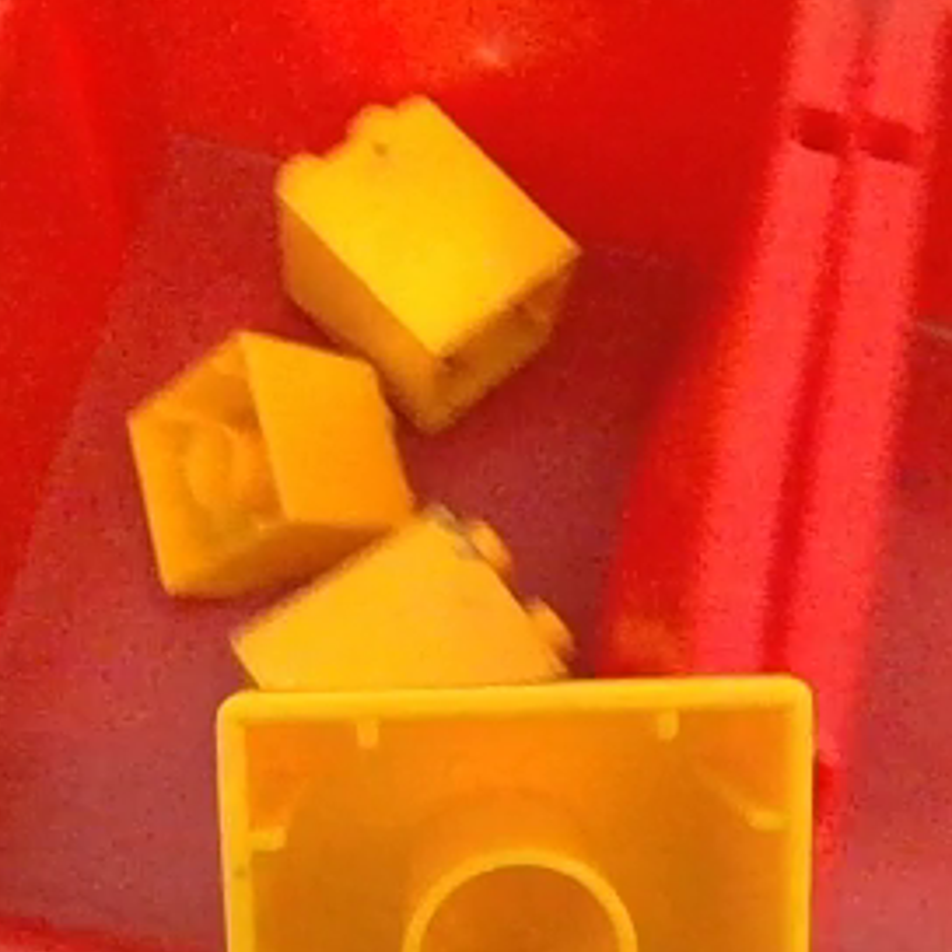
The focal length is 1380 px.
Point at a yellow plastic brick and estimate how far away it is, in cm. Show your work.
Pixel: (425, 264)
Edges: (321, 155), (523, 363)
Size in the image = √((523 - 321)² + (363 - 155)²) = 290 px
True size ≈ 5.0 cm
Depth = focal length × true size / size in the image = 1380 × 5.0 / 290 = 23.8 cm
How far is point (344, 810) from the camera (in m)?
0.075
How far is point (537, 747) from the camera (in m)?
0.075
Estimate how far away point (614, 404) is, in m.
0.252
